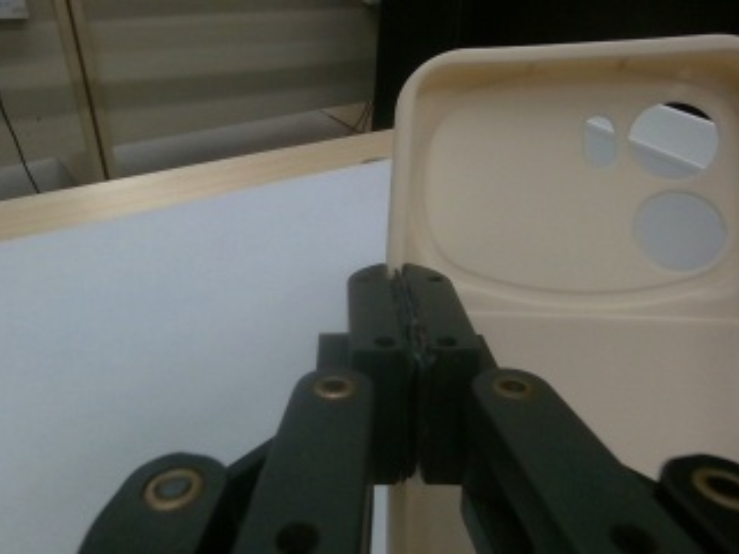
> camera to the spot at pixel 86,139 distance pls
~52.2 inches
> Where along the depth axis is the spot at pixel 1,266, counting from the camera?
~11.8 inches
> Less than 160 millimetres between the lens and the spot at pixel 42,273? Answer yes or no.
No
